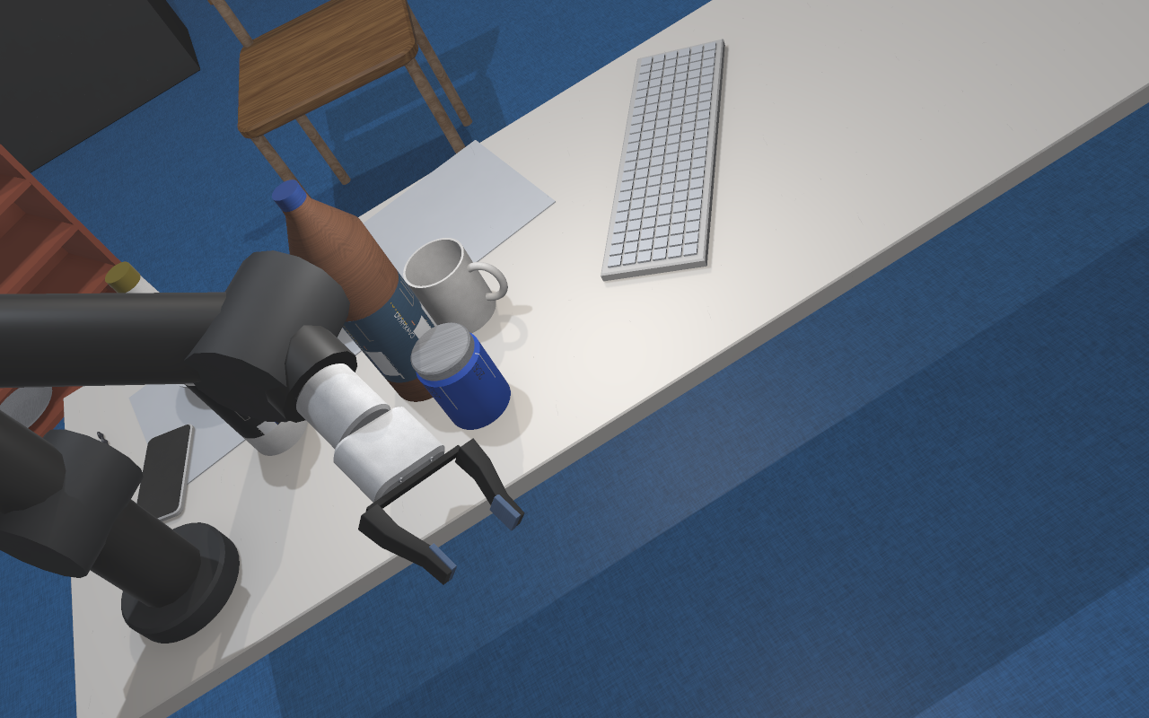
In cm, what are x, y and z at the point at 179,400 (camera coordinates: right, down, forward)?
(-54.7, 5.8, 133.4)

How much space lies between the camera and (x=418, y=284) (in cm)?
120.4

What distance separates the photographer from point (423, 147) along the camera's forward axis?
2663mm

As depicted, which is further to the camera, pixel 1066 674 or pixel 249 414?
pixel 1066 674

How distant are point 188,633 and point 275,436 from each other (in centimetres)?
24.4

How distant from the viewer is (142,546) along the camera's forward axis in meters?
1.007

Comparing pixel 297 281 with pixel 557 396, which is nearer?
pixel 297 281

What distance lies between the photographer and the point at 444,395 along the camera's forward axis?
1.049 meters

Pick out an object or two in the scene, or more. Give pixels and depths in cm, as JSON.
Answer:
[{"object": "keyboard", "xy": [667, 165], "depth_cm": 124.4}, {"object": "jar", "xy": [460, 376], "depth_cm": 103.3}]

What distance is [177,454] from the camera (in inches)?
49.30

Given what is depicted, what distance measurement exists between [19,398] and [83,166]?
3.780 feet

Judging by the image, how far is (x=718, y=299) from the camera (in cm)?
109.4

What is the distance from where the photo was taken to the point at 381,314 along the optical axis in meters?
1.056

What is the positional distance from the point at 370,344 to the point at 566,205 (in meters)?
0.358

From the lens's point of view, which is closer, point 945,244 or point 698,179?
point 698,179

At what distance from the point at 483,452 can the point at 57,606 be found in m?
1.679

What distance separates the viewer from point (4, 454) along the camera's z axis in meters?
0.885

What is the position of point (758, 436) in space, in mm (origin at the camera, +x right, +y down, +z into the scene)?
(323, 137, 1695)
